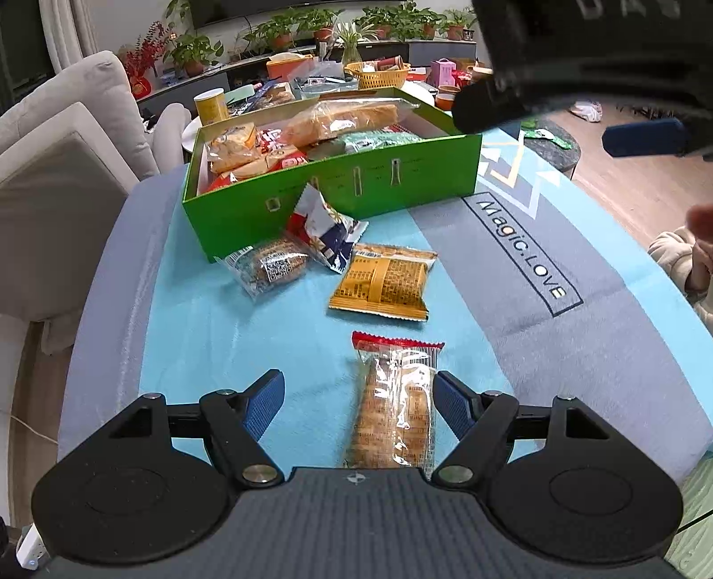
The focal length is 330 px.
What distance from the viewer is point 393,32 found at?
191.7 cm

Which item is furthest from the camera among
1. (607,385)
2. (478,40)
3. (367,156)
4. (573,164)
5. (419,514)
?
(478,40)

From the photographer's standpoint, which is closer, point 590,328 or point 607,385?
point 607,385

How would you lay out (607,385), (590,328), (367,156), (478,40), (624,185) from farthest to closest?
(478,40), (624,185), (367,156), (590,328), (607,385)

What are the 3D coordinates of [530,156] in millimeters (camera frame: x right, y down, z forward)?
(240, -196, 387)

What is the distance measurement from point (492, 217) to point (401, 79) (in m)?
0.810

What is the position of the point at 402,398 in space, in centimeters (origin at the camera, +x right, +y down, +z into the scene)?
(2.5, 5.3, 17.2)

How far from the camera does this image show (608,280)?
0.788 feet

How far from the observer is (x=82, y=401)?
19.5 cm

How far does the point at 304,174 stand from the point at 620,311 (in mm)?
290

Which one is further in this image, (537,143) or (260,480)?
(537,143)

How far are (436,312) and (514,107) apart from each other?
17.4 centimetres

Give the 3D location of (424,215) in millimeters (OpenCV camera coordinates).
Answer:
(65, -79, 307)

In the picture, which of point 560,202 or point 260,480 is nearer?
point 260,480

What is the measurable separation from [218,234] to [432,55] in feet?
8.872

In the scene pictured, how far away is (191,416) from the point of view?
0.087 meters

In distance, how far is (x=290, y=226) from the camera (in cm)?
27.6

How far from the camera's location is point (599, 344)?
0.201 meters

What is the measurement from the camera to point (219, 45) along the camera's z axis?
5.424ft

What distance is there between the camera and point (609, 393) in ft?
0.573

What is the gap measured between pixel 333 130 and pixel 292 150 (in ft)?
0.156

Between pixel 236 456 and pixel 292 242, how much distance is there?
0.217 metres

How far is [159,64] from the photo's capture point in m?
1.558
